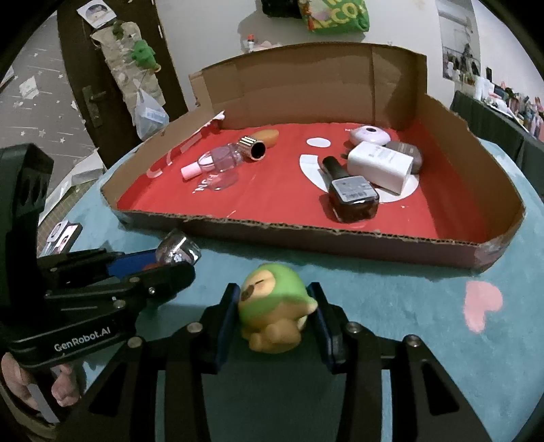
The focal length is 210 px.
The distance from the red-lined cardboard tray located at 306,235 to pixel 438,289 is 3.9 inches.
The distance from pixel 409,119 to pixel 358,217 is 9.3 inches.
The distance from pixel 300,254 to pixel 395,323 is 3.1 inches.
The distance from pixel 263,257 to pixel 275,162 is 5.0 inches.
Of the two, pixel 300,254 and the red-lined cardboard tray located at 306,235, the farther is pixel 300,254.
